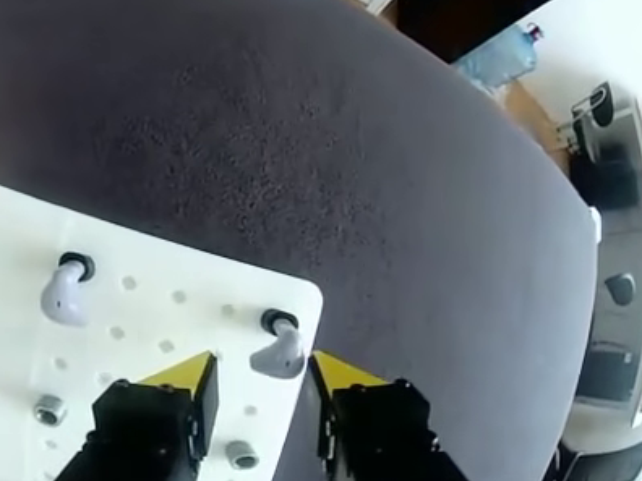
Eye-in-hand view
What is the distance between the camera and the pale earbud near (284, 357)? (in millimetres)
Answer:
103
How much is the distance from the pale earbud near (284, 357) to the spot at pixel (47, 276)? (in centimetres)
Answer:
9.2
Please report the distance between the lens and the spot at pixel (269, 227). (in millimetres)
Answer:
144
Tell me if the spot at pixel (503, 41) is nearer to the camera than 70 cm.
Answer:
no
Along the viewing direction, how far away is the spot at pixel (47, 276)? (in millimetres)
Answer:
97
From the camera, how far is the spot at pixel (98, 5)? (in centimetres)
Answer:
11.4
